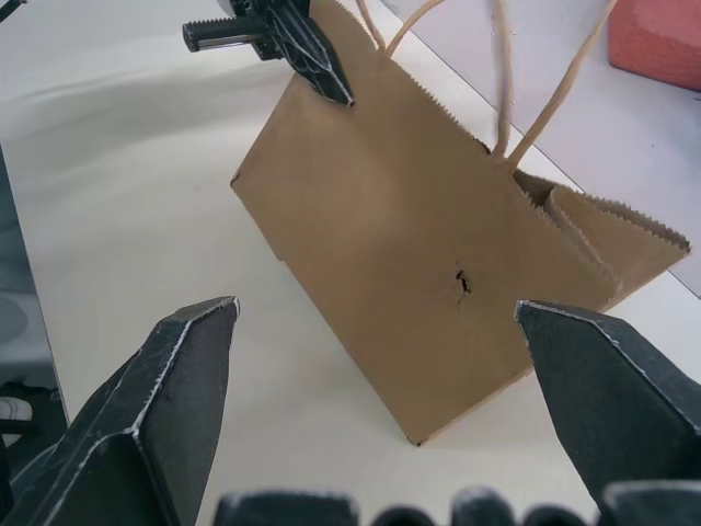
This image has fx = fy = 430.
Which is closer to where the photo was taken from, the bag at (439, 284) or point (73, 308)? the bag at (439, 284)
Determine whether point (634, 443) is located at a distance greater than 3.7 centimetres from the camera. yes
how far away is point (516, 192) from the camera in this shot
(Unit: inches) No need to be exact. roughly 6 inches
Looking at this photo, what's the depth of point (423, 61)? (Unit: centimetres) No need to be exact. roughly 43 centimetres
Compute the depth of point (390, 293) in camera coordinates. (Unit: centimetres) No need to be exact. roughly 22 centimetres
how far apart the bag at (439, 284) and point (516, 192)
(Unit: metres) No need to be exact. roughly 0.05 metres
